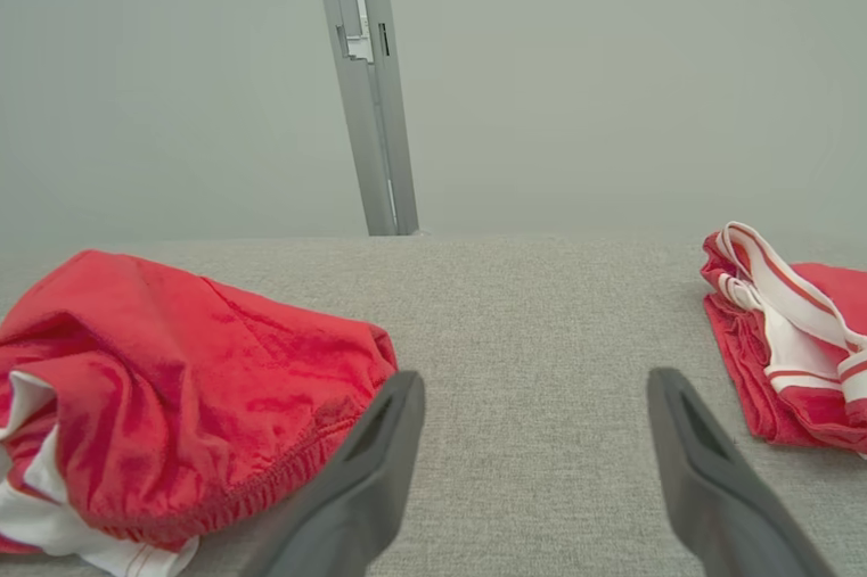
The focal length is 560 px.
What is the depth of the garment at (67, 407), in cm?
20.3
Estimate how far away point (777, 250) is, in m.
0.440
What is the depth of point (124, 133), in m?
0.725
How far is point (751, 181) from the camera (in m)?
0.753
